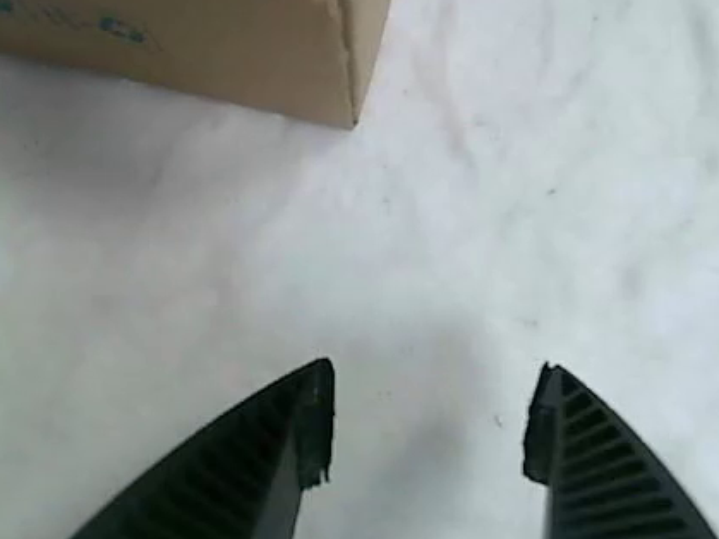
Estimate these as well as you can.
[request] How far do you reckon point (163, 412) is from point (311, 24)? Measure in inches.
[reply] I get 3.3 in.
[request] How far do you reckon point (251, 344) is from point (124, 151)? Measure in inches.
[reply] I get 2.0 in.
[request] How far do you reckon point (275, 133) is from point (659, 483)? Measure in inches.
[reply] I get 4.1 in.
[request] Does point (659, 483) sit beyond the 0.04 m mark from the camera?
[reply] yes
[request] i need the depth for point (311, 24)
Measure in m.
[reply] The camera is 0.115 m from point (311, 24).
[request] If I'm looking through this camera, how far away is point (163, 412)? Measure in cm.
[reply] Maybe 15.6 cm.
